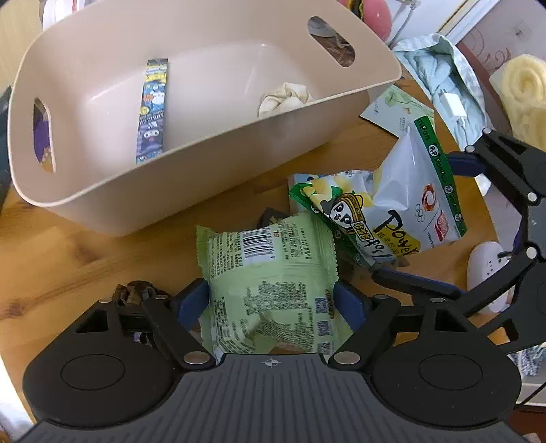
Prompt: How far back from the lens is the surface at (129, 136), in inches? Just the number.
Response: 8.3

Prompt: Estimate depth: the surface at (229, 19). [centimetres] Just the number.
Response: 22.1

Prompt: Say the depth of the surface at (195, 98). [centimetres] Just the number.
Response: 23.7

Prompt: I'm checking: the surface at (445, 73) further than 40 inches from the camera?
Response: Nope

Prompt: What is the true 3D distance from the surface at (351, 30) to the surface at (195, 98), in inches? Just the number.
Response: 7.1

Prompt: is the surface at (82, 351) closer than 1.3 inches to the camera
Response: Nope

